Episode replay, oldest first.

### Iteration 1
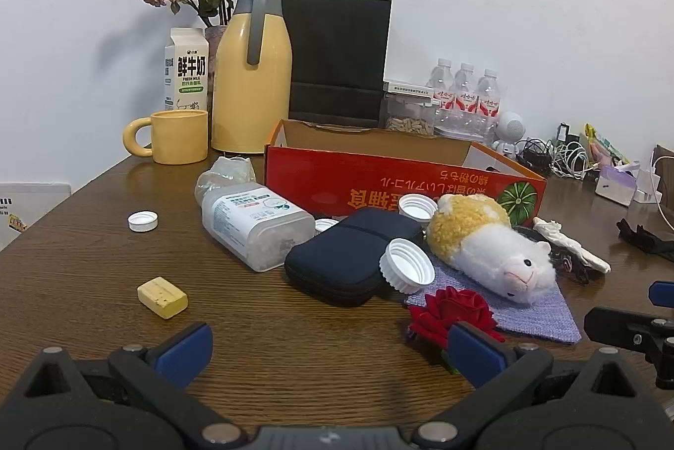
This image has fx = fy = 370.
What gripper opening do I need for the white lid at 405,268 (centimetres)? 4.0 cm

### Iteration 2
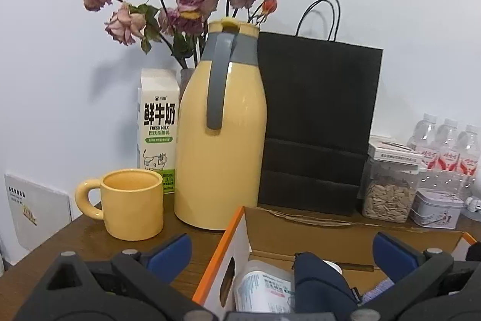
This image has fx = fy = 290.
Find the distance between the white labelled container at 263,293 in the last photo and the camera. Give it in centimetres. 22.5 cm
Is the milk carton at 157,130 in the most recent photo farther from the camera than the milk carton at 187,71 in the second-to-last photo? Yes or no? no
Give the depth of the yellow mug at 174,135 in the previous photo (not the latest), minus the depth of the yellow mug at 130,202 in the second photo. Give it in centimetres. 18.6 cm
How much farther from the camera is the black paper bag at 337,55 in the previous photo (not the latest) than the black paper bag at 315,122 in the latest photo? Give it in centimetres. 17.5 cm
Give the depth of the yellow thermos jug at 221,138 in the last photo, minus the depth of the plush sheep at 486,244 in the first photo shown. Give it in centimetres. 11.8 cm
